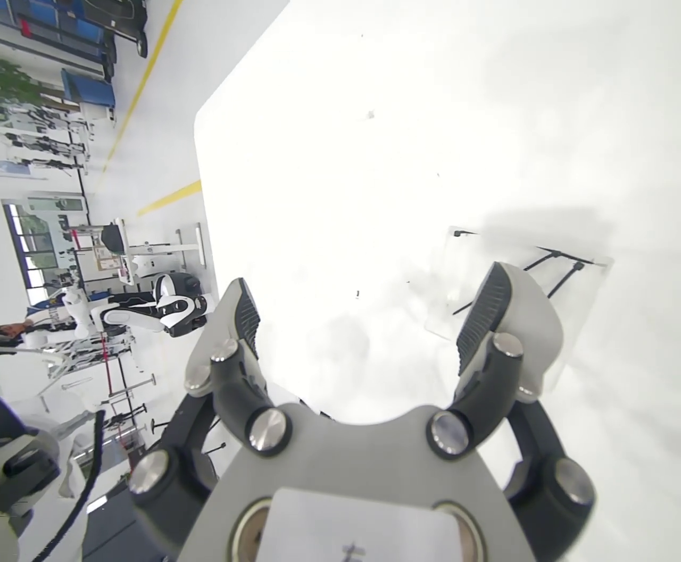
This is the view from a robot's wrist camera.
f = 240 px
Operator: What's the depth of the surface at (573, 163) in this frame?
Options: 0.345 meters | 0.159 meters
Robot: 0.159 meters
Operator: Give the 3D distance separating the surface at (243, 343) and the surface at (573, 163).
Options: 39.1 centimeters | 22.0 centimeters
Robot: 22.0 centimeters
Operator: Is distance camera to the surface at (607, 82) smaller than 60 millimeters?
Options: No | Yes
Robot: No
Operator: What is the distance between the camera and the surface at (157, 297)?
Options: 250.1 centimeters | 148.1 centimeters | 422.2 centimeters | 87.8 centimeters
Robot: 250.1 centimeters
